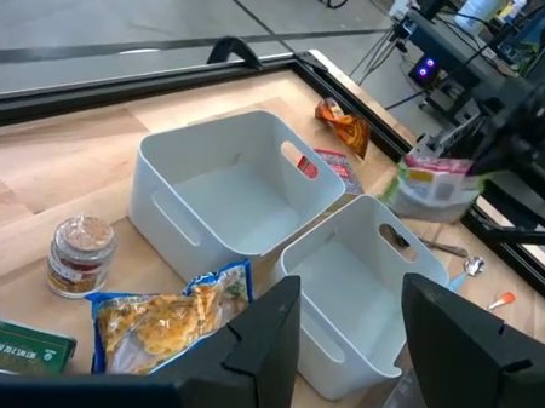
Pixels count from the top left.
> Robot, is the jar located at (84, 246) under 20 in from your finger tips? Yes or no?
Yes.
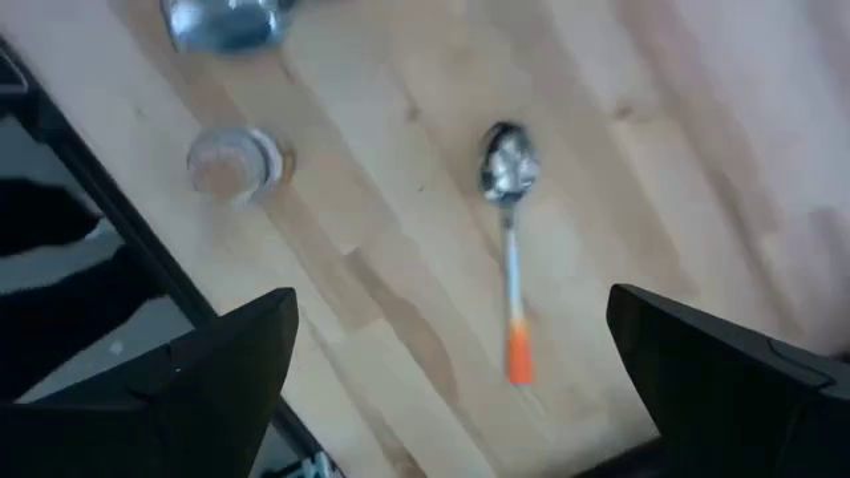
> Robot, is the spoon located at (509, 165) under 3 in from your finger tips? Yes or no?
No.
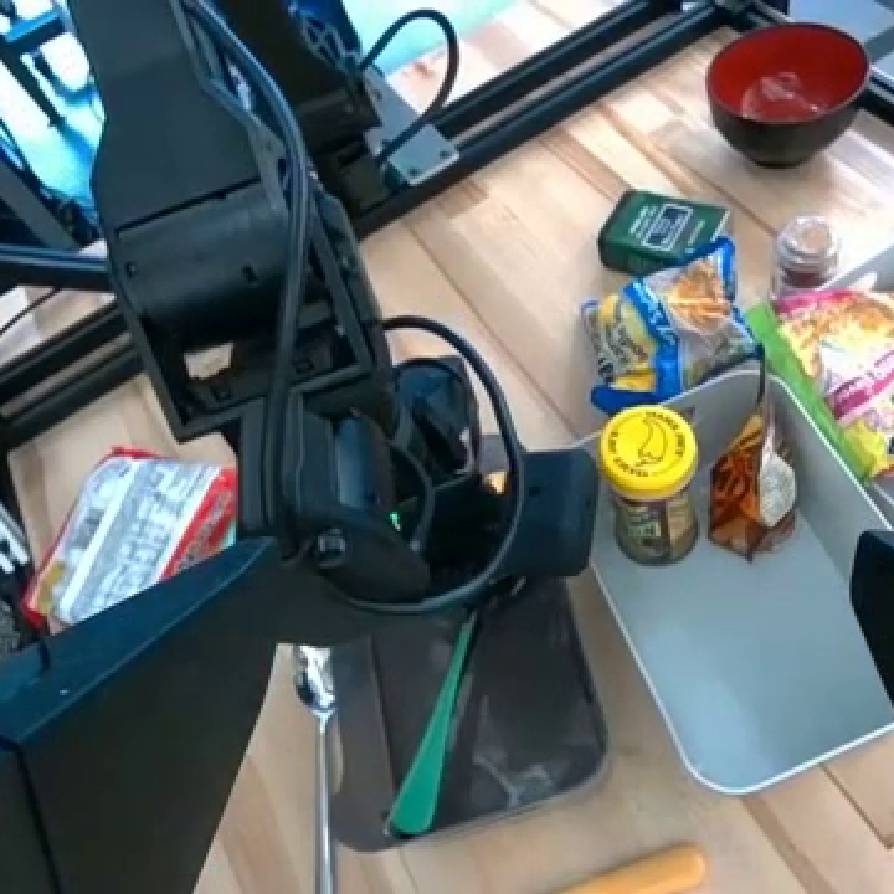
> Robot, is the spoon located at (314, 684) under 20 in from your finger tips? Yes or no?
Yes.
